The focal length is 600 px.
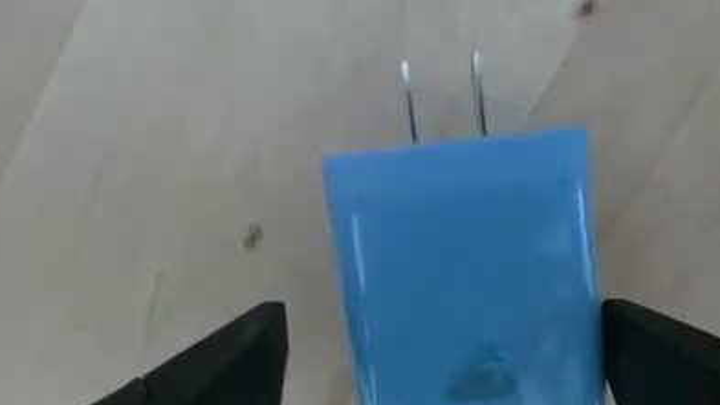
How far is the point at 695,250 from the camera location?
0.424 feet

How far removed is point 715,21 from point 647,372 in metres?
0.081

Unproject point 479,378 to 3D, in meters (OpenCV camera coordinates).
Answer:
(0.020, 0.030, 0.098)

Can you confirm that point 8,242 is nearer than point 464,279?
No

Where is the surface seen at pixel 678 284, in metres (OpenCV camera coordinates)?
(0.072, 0.019, 0.130)

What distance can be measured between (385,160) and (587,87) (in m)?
0.056

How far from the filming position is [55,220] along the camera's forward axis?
14.1 cm

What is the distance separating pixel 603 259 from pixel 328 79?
0.241 feet

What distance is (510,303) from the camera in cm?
9.7

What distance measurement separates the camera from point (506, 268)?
0.097 m

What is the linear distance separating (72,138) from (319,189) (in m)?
0.058

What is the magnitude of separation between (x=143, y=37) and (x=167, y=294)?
0.192ft

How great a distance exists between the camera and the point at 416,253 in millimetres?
99

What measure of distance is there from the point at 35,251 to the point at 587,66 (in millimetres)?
133

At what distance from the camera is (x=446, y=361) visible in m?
0.099

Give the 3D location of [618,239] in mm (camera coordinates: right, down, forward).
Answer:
(58, 8, 130)

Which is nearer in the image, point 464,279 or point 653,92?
point 464,279

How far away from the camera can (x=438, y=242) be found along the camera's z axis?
9.8cm

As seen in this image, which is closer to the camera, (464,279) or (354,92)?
(464,279)

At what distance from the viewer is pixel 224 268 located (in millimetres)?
138

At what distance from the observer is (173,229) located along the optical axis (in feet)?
0.455
